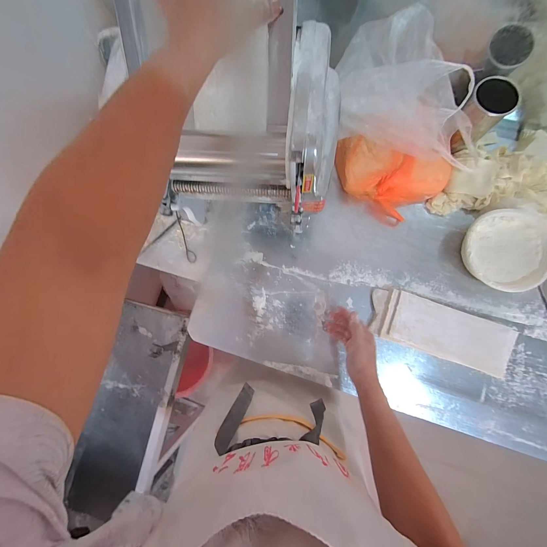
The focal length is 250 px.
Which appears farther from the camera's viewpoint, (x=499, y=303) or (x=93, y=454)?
(x=93, y=454)

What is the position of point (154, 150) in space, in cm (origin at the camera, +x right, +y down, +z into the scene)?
(-11.3, -11.7, 24.0)

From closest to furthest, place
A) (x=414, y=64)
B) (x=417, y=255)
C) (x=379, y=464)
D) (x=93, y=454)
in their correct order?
(x=379, y=464) < (x=414, y=64) < (x=417, y=255) < (x=93, y=454)

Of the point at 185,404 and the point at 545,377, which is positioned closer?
the point at 545,377

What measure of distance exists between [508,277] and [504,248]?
0.232 feet

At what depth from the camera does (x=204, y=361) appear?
1.322 meters

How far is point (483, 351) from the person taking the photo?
1.952ft

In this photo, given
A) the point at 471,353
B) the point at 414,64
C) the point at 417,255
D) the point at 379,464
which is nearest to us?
the point at 379,464

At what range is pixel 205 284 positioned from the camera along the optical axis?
0.692 meters

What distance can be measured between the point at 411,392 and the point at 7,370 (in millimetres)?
746

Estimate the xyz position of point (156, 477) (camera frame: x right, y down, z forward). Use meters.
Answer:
(-0.430, 0.754, 0.930)

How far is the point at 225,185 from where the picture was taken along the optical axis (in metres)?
0.511

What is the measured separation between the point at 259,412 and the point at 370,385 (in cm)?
23.2

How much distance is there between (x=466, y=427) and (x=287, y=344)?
47.9cm

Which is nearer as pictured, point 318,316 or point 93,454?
point 318,316

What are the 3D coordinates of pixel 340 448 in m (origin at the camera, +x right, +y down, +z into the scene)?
(0.126, 0.329, 0.475)

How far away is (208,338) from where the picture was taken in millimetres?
671

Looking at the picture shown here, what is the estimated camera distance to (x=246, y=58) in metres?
0.363

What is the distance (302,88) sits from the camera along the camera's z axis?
343 millimetres

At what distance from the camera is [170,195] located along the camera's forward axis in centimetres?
53.4

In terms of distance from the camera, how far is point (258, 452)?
34.9cm

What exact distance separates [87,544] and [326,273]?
2.001 feet

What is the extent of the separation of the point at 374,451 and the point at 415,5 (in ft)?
2.673
